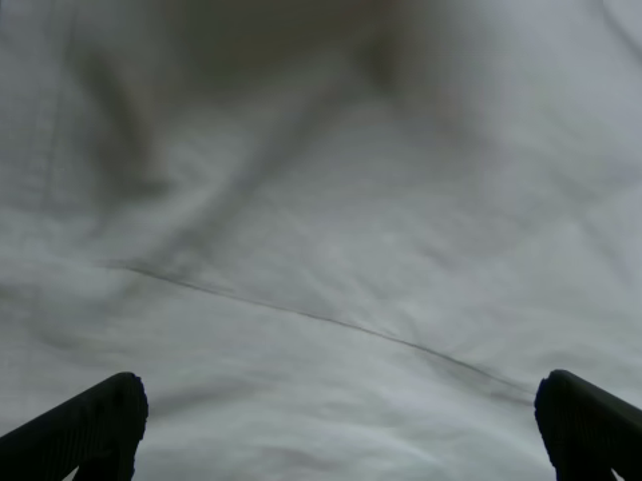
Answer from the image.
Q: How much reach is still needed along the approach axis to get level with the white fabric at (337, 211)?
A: about 88 mm
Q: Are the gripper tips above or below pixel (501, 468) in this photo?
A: above
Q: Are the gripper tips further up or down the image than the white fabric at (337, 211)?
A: down
